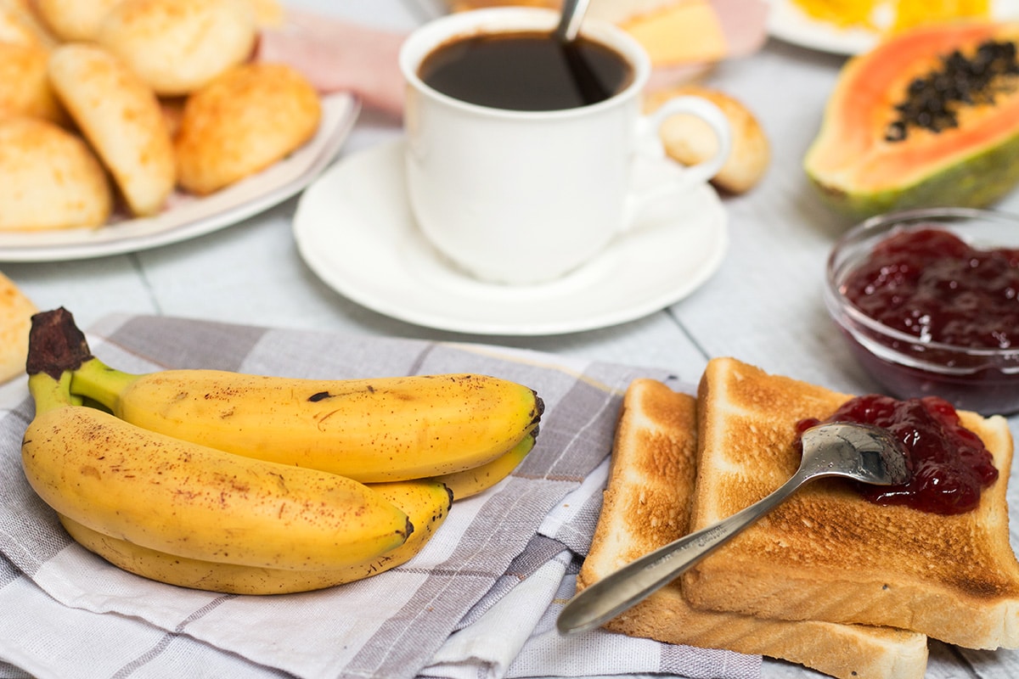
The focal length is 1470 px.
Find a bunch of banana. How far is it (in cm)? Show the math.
Pixel: (258, 463)
Edges: (25, 459), (506, 471)
Apparent span = √((506 − 25)² + (471 − 459)²) = 481 px
True span ≈ 13.5 cm
Distance from the camera = focal length × true span ÷ apparent span = 1470 × 13.5 ÷ 481 = 41.3 cm
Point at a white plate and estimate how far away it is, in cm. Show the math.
Pixel: (447, 296)
Edges: (296, 238), (703, 281)
Apparent span = √((703 − 296)² + (281 − 238)²) = 409 px
True span ≈ 16.5 cm
Distance from the camera = focal length × true span ÷ apparent span = 1470 × 16.5 ÷ 409 = 59.3 cm
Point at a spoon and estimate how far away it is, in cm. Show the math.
Pixel: (684, 551)
Edges: (556, 624), (890, 434)
Apparent span = √((890 − 556)² + (624 − 434)²) = 384 px
True span ≈ 10.8 cm
Distance from the camera = focal length × true span ÷ apparent span = 1470 × 10.8 ÷ 384 = 41.3 cm
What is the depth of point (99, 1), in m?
0.666
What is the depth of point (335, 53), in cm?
70.9
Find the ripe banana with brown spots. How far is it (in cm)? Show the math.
Pixel: (328, 415)
Edges: (71, 387), (528, 432)
Apparent span = √((528 − 71)² + (432 − 387)²) = 459 px
True span ≈ 13.1 cm
Distance from the camera = focal length × true span ÷ apparent span = 1470 × 13.1 ÷ 459 = 42.0 cm
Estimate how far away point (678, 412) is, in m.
0.493
